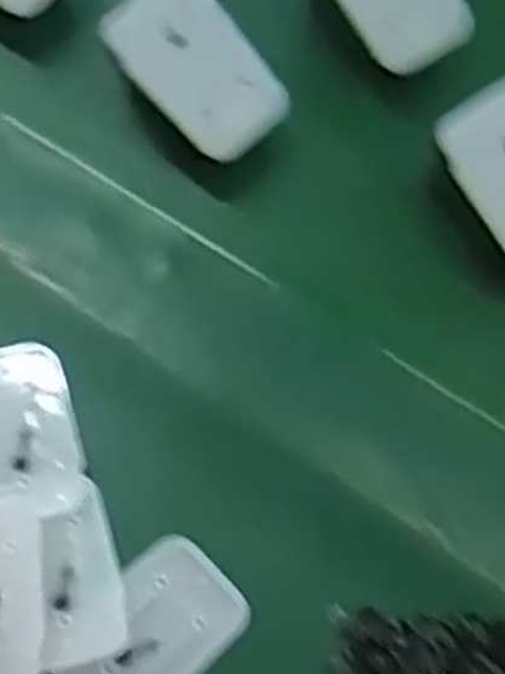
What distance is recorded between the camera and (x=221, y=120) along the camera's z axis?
15.35 inches

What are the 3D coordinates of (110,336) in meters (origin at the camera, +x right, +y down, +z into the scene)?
(-0.058, 0.000, 0.392)

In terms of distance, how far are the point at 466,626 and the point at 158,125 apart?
24.2cm

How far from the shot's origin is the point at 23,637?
33.0 cm

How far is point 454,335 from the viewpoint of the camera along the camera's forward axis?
16.00 inches

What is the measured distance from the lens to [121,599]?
342mm

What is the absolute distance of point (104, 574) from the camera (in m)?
0.343

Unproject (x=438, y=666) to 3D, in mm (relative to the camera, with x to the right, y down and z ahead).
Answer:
(66, 116, 335)

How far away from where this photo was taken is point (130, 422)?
404mm

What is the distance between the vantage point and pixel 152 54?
38.8 centimetres

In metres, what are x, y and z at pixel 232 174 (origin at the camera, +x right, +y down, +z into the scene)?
(-0.009, -0.069, 0.428)

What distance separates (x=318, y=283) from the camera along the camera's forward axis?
16.27 inches

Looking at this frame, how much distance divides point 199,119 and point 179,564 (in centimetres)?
17.3

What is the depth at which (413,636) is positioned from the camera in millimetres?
340

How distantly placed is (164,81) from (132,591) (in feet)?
0.644

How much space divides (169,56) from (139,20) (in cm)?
1.7

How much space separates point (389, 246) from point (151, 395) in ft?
0.379
